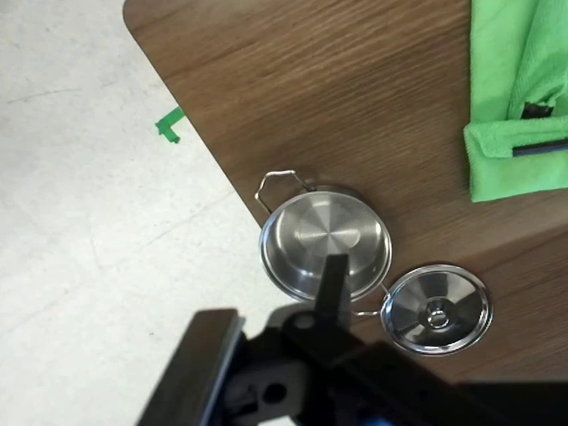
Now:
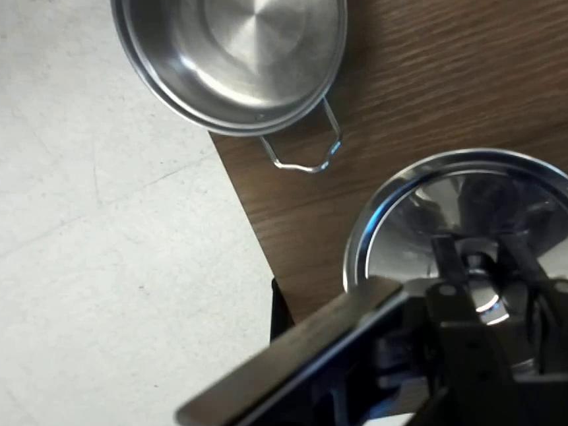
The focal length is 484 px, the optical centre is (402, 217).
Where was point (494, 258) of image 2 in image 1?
moved
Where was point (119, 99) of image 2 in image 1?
[107, 178]
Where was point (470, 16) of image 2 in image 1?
[449, 221]
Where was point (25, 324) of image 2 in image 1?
[42, 385]
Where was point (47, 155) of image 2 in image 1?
[44, 235]
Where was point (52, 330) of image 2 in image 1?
[70, 386]
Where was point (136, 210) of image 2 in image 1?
[137, 269]
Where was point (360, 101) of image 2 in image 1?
[393, 266]
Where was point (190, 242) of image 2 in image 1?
[192, 288]
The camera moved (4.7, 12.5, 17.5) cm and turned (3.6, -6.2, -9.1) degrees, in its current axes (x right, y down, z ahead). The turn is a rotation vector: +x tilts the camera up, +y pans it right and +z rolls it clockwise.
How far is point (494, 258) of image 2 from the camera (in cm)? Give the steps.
Match in image 1: it moved, so can't triangulate
Depth ≈ 17.0 cm
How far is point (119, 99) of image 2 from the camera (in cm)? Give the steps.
Match in image 1: (107, 178)
Lens distortion: small
With the camera's turn undone = (107, 178) rotated by (-3.6, 6.2, 9.1) degrees = (183, 170)
Disparity in y = 170 − 99 = 71 px
Pixels from centre = 170 − 217 = -47 px
Depth = (focal length × move down − pixels from centre × move ahead) ÷ disparity = (484 × 12.5 − (-47) × 17.5) ÷ 71 = (6050 − (-822.5)) ÷ 71 = 6872.5 ÷ 71 = 96.8 cm
